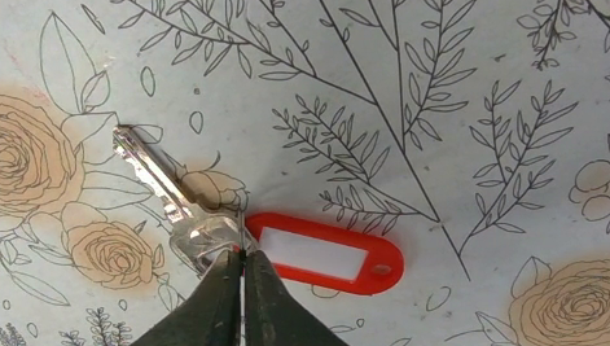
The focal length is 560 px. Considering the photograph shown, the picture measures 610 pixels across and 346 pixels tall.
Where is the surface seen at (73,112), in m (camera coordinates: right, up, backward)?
(-0.059, 0.016, -0.138)

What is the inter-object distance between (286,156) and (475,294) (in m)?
0.073

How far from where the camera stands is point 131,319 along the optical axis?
0.582 feet

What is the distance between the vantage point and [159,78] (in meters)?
0.134

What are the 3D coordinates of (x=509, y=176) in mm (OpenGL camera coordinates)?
(52, -1, -149)

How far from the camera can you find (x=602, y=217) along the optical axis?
0.156 metres

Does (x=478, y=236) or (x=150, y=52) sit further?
(x=478, y=236)

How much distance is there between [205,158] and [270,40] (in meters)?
0.036

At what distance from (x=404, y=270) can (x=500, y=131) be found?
0.159ft

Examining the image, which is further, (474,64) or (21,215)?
(21,215)

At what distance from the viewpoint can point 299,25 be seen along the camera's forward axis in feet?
0.419

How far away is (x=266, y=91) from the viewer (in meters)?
0.136

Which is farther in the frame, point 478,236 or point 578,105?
point 478,236

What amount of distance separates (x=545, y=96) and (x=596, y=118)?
0.014m

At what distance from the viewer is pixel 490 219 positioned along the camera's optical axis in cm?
15.7

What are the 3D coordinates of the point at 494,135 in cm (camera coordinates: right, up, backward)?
(4.6, 0.9, -14.3)

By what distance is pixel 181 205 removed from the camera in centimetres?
15.1

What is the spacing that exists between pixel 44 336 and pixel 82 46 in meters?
0.108

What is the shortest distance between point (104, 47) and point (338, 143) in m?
0.062

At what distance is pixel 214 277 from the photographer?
11.6 centimetres

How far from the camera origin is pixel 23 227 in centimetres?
15.7
